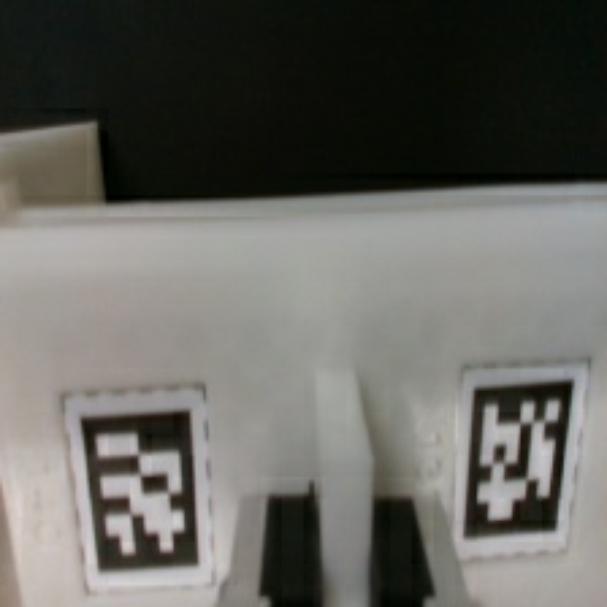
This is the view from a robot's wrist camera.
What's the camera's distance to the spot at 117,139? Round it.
13 cm
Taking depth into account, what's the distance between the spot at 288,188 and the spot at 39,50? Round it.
7 cm
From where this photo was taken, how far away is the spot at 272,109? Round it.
13 cm
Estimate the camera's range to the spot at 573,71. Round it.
14 cm
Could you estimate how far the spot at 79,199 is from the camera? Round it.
13 cm
